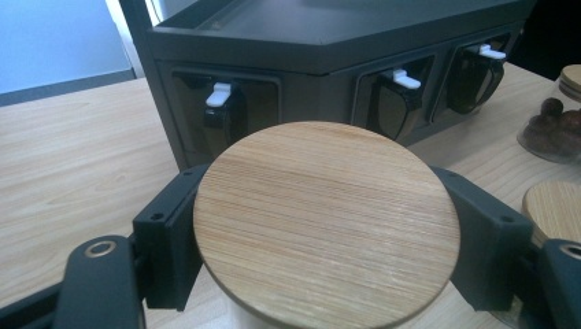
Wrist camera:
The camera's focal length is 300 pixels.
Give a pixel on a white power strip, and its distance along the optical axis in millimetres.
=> not in view
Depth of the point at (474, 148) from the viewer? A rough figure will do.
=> 348 millimeters
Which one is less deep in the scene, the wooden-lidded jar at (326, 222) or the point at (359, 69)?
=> the wooden-lidded jar at (326, 222)
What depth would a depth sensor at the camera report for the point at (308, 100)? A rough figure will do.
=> 210 millimeters
